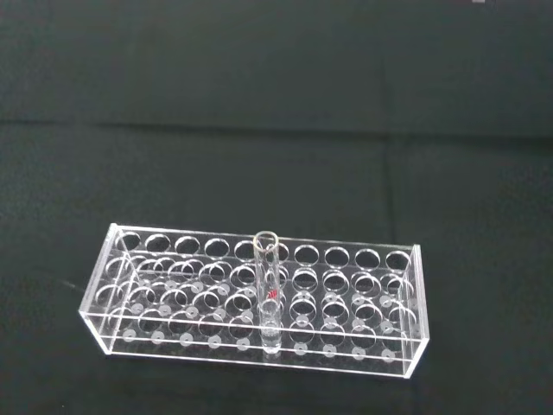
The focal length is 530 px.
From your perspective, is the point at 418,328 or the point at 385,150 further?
the point at 385,150

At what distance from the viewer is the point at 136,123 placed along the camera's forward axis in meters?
0.617

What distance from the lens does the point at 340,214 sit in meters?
0.534

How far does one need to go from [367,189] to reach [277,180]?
0.096m

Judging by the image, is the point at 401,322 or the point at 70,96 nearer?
the point at 401,322

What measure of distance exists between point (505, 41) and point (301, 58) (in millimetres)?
280

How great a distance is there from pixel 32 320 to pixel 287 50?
457 millimetres

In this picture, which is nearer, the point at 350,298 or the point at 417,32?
the point at 350,298

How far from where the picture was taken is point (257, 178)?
56.4 cm

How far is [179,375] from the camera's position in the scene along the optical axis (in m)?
0.427

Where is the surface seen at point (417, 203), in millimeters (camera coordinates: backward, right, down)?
(-544, 143, -5)

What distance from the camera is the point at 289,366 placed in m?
0.431

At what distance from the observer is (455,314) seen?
46.5 cm

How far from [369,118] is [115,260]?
0.348 m

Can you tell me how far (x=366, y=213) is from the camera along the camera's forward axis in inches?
21.05

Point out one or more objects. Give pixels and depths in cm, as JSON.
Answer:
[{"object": "rack", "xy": [259, 303], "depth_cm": 37.7}]

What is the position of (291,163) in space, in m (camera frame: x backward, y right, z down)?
(-0.578, 0.014, -0.049)

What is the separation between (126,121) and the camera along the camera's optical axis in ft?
2.032
